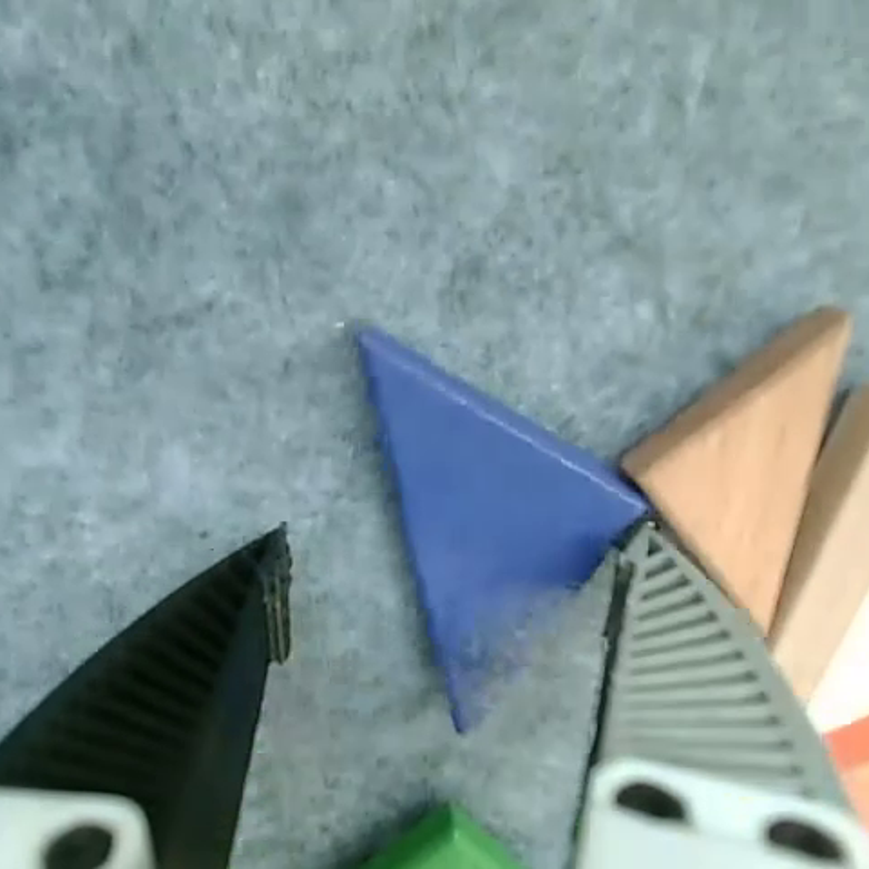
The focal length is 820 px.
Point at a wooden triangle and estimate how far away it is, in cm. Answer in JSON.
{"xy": [725, 469], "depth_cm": 11.3}
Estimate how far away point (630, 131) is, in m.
0.108
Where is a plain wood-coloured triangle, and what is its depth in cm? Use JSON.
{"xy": [839, 625], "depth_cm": 12.0}
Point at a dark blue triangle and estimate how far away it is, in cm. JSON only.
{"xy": [513, 511], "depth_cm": 12.0}
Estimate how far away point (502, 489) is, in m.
0.119
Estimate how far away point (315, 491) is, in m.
0.123
